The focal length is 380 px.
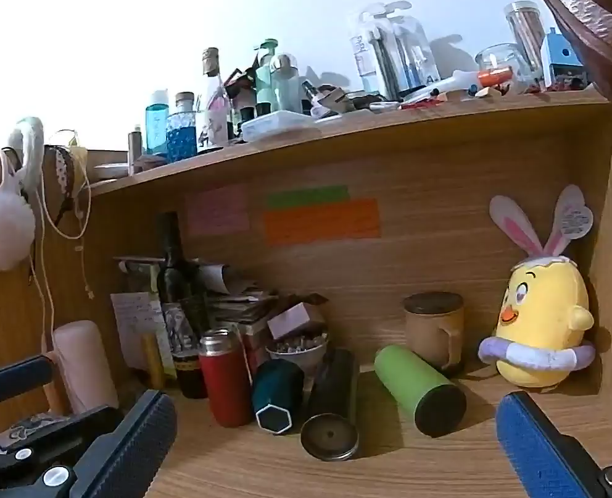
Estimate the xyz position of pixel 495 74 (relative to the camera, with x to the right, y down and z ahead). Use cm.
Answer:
(20.3, -19.8, 35.0)

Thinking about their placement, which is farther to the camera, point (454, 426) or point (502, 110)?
point (454, 426)

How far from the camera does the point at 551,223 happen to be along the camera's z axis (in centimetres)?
49.9

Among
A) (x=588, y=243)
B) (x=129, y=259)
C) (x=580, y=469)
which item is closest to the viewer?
(x=580, y=469)

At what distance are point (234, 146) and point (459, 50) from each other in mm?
406

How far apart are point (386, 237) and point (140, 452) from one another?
1.839 feet

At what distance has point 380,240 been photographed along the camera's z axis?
0.614 metres

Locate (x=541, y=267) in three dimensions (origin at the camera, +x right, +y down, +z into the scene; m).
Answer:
(0.303, 0.017, 0.424)

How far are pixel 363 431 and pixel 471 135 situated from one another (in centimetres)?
40.8

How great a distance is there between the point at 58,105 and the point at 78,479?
1.203 m

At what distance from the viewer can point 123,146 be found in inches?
32.04

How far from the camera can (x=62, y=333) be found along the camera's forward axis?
47.1 centimetres

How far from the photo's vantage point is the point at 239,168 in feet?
1.819

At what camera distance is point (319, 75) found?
0.627 metres

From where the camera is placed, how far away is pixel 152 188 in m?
0.610

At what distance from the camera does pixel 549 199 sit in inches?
19.48

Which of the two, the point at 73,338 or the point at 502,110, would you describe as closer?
the point at 502,110

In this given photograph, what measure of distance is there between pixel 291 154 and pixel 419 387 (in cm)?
32.9

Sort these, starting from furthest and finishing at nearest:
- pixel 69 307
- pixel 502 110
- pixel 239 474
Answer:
pixel 69 307 > pixel 239 474 > pixel 502 110

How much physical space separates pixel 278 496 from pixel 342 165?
0.495m

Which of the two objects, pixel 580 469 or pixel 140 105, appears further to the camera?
pixel 140 105

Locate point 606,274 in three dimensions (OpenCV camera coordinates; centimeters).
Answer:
(36.3, 2.1, 35.4)

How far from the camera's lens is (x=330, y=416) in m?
0.365
